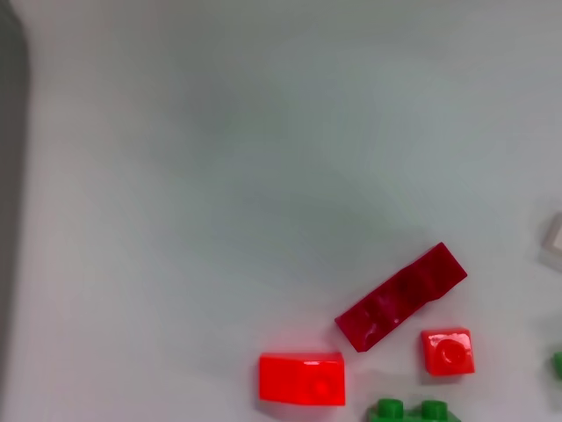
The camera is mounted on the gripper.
Query: I'd like to know the width of the bright red block at <301, 379>.
Result: approximately 1.9 cm
Query: Give me the longest visible dimension of the bright red block at <301, 379>.
Result: approximately 3.3 cm
Query: Can you estimate how long the long dark red block at <402, 296> is?
Result: approximately 5.0 cm
Query: The small red block at <448, 351>: how wide?
Result: approximately 1.7 cm
Query: How far into the scene is the small red block at <448, 351>, counting from the camera?
Result: approximately 19.8 cm
Query: Can I get the width of the long dark red block at <402, 296>?
Result: approximately 1.5 cm
